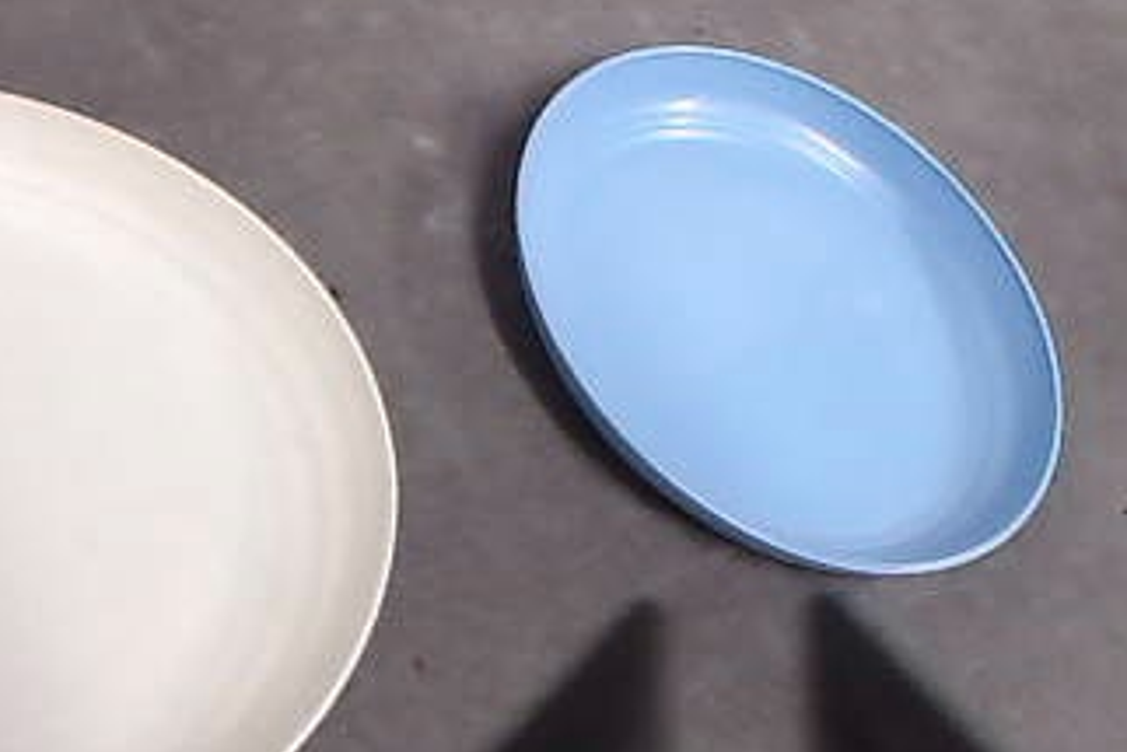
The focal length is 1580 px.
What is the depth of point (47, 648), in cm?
34.9
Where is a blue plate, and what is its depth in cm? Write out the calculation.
Pixel: (789, 313)
Edges: (542, 110), (1026, 513)
Span in the image = √((1026 − 542)² + (513 − 110)²) = 630 px
Real span ≈ 19.5 cm
Distance from the camera = focal length × real span ÷ span in the image = 1580 × 19.5 ÷ 630 = 48.9 cm
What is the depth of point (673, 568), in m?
0.44
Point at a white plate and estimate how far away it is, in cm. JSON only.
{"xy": [1, 463], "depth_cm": 36.8}
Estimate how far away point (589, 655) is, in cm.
41.5
